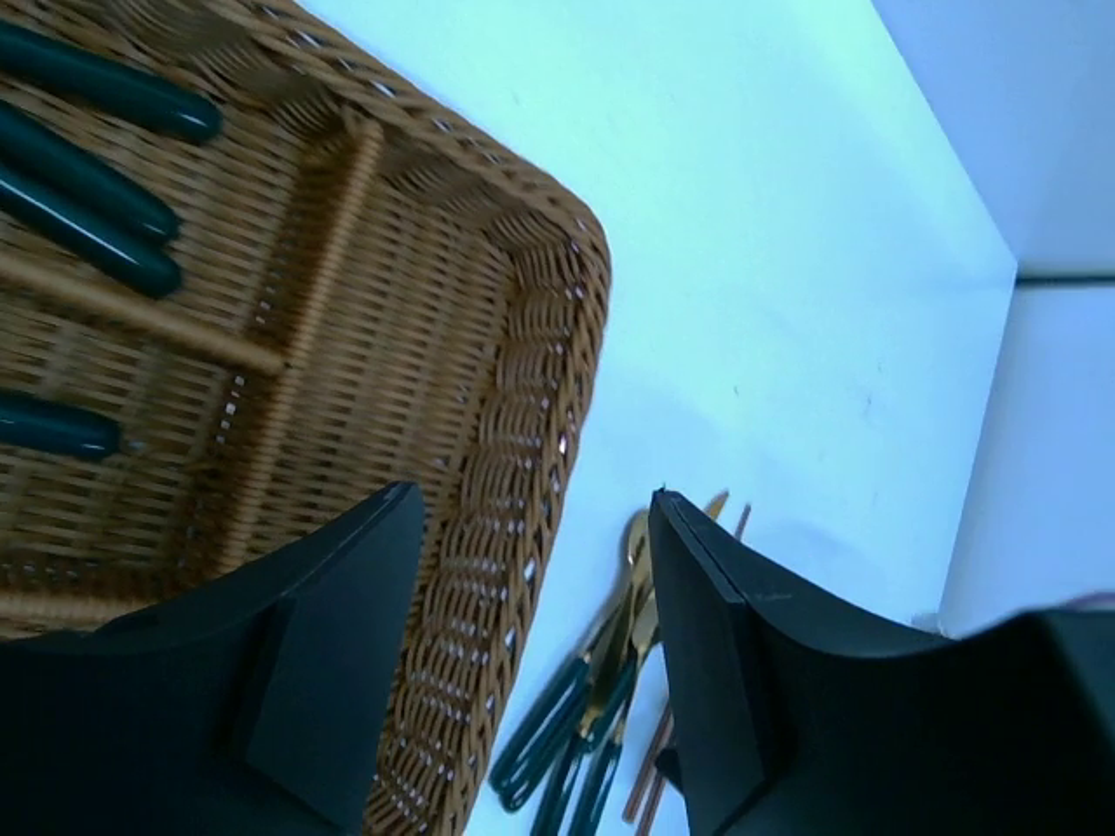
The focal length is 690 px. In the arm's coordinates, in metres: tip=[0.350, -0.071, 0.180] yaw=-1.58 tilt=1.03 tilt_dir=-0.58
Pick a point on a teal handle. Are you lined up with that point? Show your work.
Teal handle: pixel (129, 94)
Where the gripper would land if it went straight down: (270, 439)
Offset right in the picture ~ -0.048 m
Offset up in the picture ~ 0.115 m
Picture right, in the arm's axes = (cos(yaw), sin(yaw)) = (cos(-1.58), sin(-1.58)) = (-0.009, -1.000)
Picture up, in the arm's axes = (-sin(yaw), cos(yaw)) = (1.000, -0.009)
Move = offset right * picture right + offset up * picture up = -0.048 * (-0.009, -1.000) + 0.115 * (1.000, -0.009) = (0.115, 0.047) m
Goal = tip + move = (0.350, -0.071) + (0.115, 0.047) = (0.465, -0.024) m
Length of the move = sqrt(0.115**2 + 0.047**2) = 0.124 m
Lined up (within 0.02 m)? 0.124 >= 0.02, so no
